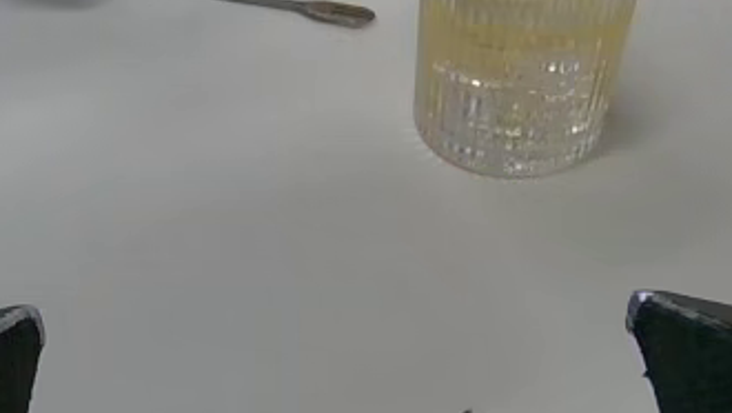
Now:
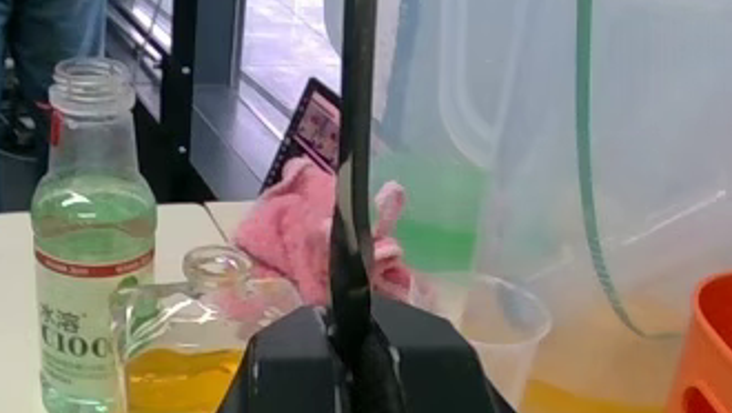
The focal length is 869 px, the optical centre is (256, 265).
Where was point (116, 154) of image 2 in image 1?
out of view
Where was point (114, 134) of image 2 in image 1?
out of view
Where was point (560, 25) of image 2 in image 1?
out of view
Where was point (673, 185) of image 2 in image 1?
out of view
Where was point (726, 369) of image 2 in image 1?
out of view
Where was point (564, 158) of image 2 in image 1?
out of view
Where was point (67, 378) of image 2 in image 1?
out of view
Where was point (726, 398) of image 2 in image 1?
out of view
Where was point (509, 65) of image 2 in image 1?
out of view
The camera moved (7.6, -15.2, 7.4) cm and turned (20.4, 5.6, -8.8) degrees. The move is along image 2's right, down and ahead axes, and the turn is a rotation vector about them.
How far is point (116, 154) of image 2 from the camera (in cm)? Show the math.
Match in image 1: out of view, so can't triangulate
Depth ≈ 43.7 cm
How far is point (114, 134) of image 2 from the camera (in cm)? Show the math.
Match in image 1: out of view, so can't triangulate
Depth ≈ 43.1 cm
